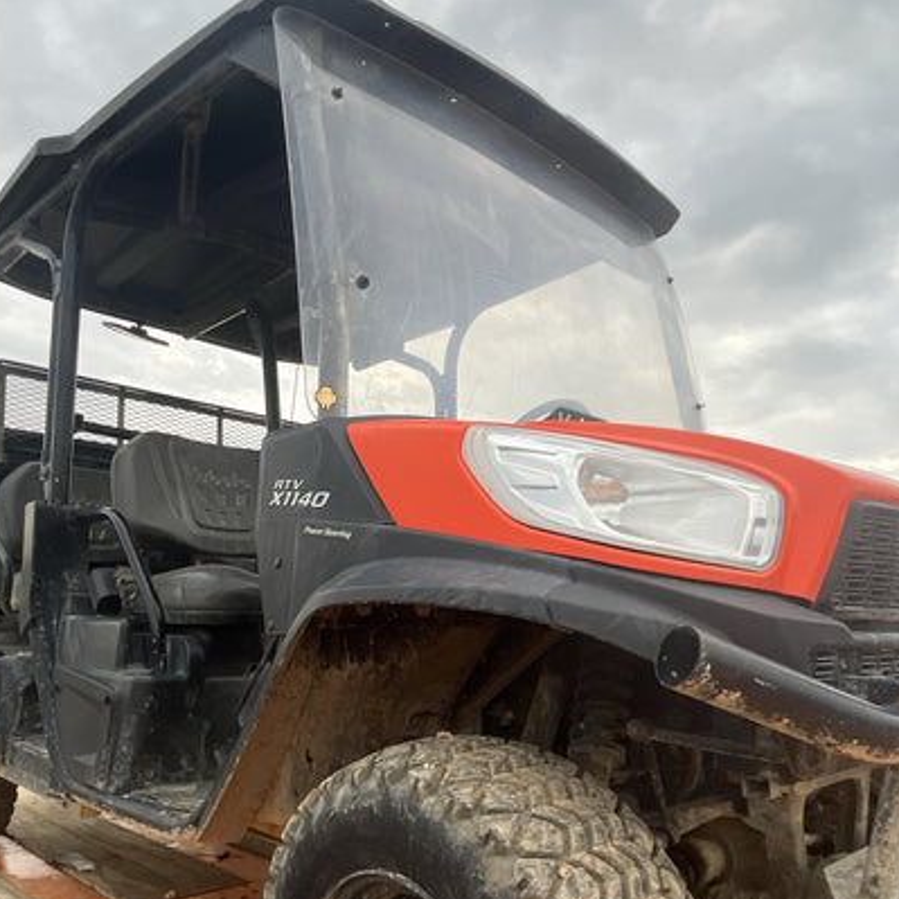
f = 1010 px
lens-to-orange body panel at (x=467, y=510) distance ... 1068 mm
extra camera distance the black plastic canopy roof at (x=230, y=172) compared to the clear acrylic windshield at (x=460, y=257) ... 522 mm
the black fender flare at (x=503, y=598) camera distance ... 972 mm
